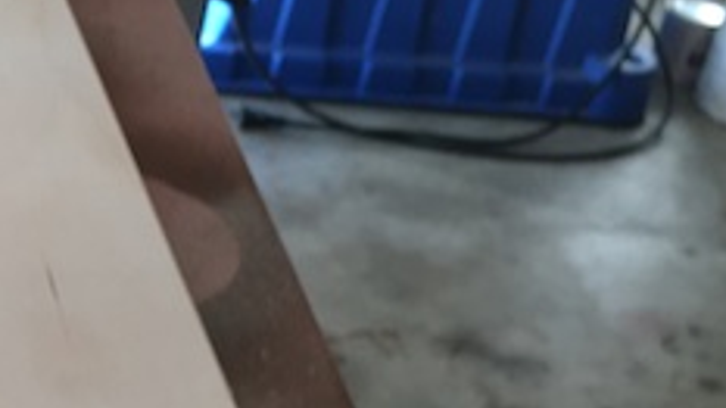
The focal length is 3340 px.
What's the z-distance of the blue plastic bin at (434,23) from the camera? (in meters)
1.818 m
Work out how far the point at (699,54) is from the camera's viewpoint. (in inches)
75.4 in
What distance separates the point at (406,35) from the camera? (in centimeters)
181.7 cm
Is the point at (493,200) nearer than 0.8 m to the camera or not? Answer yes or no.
No
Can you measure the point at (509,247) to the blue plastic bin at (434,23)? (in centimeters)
15.0 cm
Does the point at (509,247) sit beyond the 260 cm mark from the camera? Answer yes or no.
No
